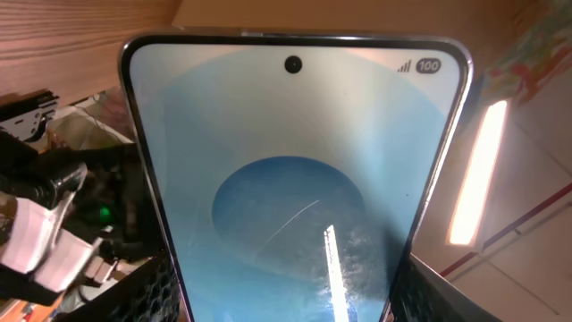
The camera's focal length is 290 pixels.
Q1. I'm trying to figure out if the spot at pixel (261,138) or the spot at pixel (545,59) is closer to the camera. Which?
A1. the spot at pixel (261,138)

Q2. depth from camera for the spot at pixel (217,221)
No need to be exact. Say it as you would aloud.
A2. eight centimetres

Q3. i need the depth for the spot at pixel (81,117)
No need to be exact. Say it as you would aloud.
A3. two hundred seven centimetres

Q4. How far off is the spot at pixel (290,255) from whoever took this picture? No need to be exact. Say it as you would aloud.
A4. nine centimetres

